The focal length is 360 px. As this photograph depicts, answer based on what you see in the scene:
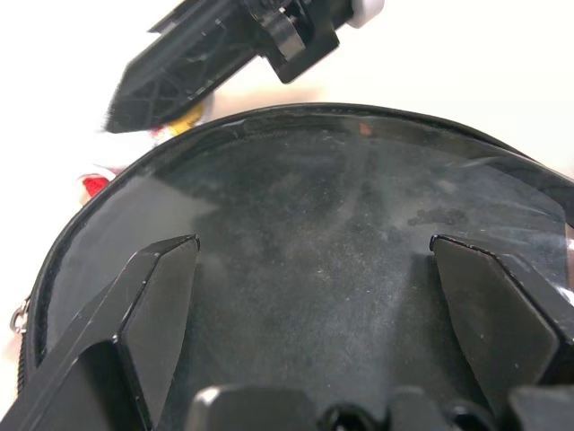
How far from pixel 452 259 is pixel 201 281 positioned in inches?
2.78

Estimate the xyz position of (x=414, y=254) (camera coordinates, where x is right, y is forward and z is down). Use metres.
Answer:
(0.039, 0.108, 0.011)

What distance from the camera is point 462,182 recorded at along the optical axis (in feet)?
0.413

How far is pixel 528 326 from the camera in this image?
0.063 m

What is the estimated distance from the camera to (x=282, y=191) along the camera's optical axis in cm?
12.7

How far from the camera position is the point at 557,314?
60 mm

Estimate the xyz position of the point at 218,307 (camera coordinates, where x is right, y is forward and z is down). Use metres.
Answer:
(-0.019, 0.099, 0.025)

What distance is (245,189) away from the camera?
12.8cm

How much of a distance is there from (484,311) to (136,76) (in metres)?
0.125

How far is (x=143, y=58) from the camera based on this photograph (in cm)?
11.5

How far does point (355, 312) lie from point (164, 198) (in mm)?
77

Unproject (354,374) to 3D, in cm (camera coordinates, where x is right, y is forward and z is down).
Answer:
(1.7, 8.8, 3.9)

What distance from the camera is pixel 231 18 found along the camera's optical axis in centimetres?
10.6

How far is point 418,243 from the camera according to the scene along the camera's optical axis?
0.110 metres

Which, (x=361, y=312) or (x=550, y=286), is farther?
(x=361, y=312)

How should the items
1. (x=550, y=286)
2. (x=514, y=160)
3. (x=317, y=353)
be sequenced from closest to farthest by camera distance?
(x=550, y=286), (x=317, y=353), (x=514, y=160)

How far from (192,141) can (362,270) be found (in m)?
0.082

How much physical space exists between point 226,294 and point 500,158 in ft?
0.360

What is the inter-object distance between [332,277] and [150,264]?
52 mm

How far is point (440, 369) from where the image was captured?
3.37 inches

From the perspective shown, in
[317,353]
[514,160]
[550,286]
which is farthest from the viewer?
[514,160]

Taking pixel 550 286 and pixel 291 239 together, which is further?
pixel 291 239
